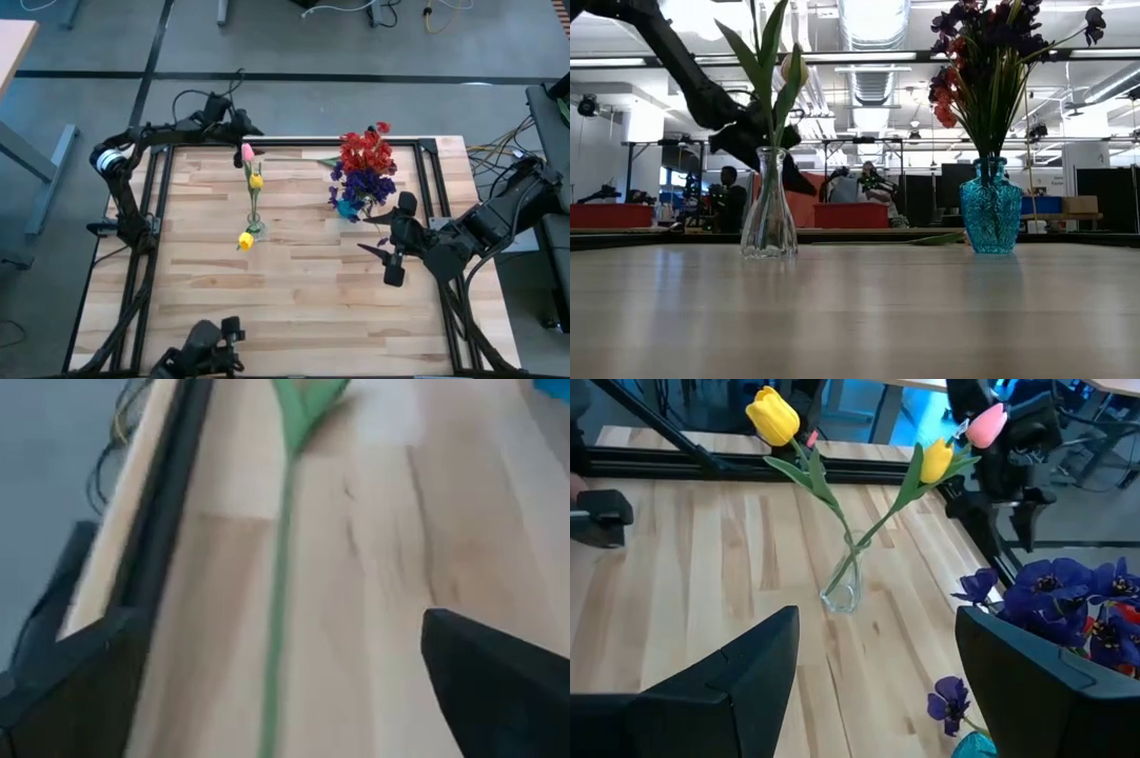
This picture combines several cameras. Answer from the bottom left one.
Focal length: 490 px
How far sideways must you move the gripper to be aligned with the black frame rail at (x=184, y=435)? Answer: left 1.8 in
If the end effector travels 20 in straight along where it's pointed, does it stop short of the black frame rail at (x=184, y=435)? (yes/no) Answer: no
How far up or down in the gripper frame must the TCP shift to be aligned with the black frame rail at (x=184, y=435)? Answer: up 0.7 in
